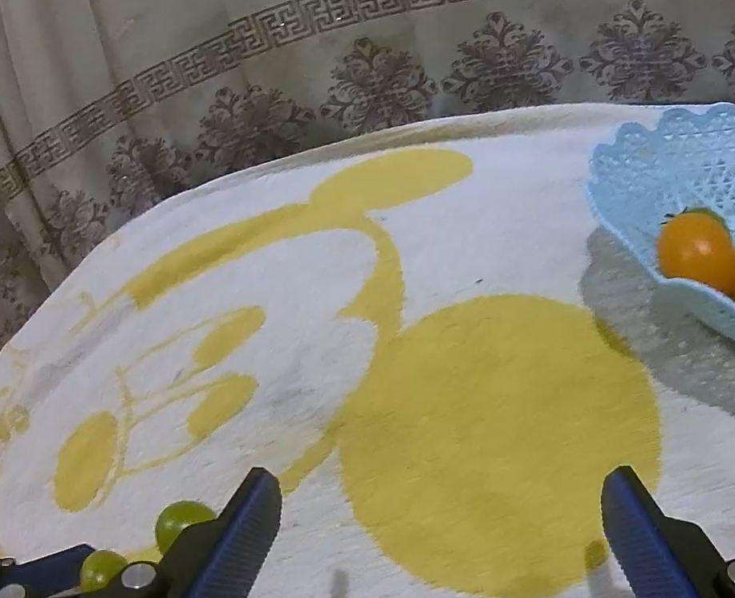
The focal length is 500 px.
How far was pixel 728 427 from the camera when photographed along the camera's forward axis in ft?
0.458

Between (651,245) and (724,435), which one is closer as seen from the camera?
(724,435)

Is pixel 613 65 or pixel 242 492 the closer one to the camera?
pixel 242 492

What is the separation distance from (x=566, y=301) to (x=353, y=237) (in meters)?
0.171

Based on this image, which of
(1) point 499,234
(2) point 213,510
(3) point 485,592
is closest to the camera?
(3) point 485,592

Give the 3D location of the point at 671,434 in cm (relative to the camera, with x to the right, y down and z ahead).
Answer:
(11.0, 4.8, 15.0)

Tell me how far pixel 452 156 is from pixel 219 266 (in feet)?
0.748

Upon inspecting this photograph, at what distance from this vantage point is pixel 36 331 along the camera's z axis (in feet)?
1.443

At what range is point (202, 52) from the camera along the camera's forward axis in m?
0.553

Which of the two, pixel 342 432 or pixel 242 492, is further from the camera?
pixel 342 432

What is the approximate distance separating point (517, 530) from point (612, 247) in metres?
0.171

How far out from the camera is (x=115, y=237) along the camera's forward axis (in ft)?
1.891

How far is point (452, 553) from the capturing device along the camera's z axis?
151 millimetres

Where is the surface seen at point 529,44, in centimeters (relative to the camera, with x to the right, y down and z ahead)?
(16.7, -28.5, 47.1)

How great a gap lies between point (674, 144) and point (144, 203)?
0.697 meters

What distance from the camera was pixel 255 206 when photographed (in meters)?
0.471

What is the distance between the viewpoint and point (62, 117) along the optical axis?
536 millimetres

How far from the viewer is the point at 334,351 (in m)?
0.263

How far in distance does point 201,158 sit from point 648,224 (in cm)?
58.6

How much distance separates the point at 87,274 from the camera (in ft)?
1.675

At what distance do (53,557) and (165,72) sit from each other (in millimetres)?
585

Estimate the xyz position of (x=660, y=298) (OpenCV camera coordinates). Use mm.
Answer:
(140, -3, 207)

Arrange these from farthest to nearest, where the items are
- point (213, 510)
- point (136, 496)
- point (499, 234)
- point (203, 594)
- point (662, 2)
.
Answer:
point (662, 2)
point (499, 234)
point (136, 496)
point (213, 510)
point (203, 594)
